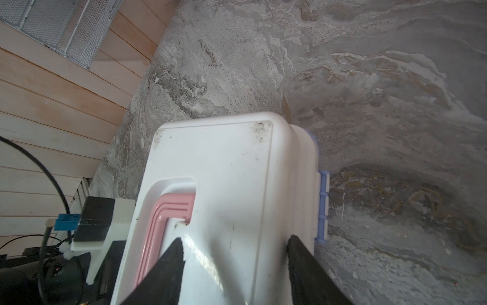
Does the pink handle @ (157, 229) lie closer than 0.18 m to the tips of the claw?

yes

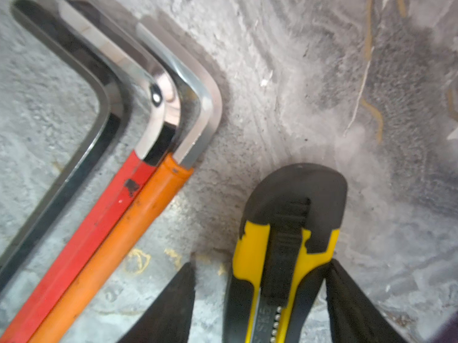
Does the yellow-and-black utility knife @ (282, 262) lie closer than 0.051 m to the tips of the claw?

yes

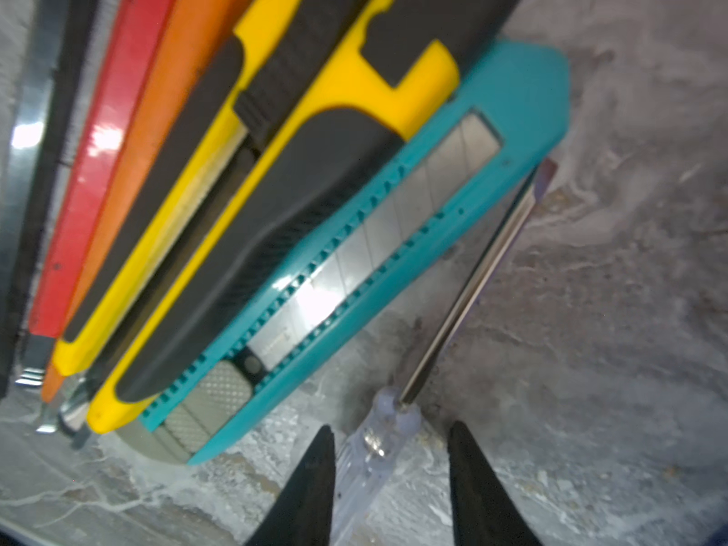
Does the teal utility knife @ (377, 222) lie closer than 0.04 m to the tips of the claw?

no

